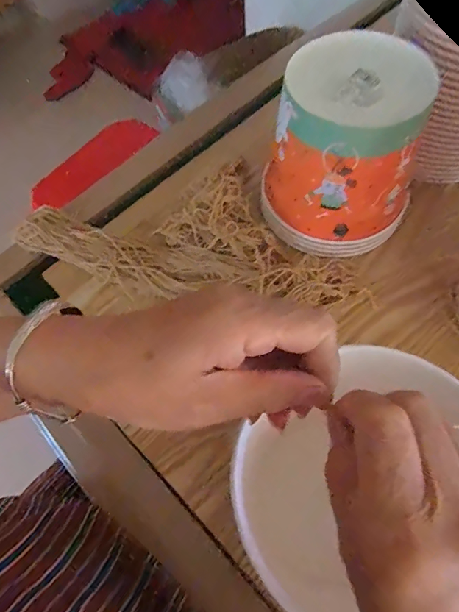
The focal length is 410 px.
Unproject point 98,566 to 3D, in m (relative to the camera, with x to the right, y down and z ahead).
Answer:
(-0.106, 0.211, 0.333)

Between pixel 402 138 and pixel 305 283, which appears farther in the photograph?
pixel 305 283

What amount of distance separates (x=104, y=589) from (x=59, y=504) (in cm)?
7.7

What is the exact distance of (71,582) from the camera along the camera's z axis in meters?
0.32

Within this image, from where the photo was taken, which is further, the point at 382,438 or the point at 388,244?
the point at 388,244

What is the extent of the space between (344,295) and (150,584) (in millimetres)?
311

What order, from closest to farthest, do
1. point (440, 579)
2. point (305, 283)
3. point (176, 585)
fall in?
point (440, 579), point (176, 585), point (305, 283)

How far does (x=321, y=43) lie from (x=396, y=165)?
13.0cm

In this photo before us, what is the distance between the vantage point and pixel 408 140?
34.8 cm

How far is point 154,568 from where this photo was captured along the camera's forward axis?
341 mm

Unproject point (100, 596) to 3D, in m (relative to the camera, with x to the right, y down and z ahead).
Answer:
(-0.100, 0.224, 0.318)

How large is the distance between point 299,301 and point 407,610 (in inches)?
11.43

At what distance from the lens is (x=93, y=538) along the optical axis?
1.145ft

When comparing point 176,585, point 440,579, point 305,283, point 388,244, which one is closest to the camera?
point 440,579

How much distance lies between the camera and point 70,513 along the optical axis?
1.163ft

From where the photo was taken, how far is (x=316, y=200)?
0.40 meters

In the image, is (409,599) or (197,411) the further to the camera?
(197,411)

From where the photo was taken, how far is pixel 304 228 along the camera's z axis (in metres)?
0.43

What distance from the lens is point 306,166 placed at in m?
0.38

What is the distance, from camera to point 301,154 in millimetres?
372

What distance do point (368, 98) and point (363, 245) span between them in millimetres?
145

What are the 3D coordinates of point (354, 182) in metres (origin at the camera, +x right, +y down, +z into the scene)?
(0.111, -0.110, 0.366)

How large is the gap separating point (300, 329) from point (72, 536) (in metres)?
0.29
